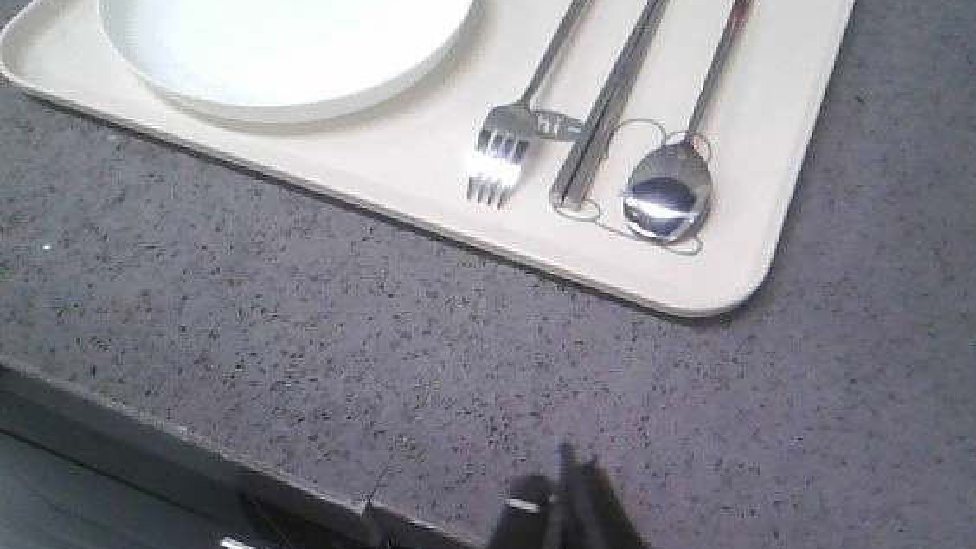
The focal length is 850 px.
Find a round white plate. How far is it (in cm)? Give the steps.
Pixel: (289, 6)
Endpoints: (99, 17), (466, 17)
Size in the image = 466 − 99 = 367 px
Physical size ≈ 17.6 cm
Depth = focal length × physical size / size in the image = 850 × 17.6 / 367 = 40.8 cm
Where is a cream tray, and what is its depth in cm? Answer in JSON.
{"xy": [788, 116], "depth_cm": 41.1}
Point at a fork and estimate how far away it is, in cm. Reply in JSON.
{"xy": [528, 97], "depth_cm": 40.9}
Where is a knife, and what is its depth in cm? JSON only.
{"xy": [618, 78], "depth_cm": 41.9}
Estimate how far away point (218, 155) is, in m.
0.381
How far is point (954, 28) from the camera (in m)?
0.454
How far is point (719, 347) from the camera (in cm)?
34.2
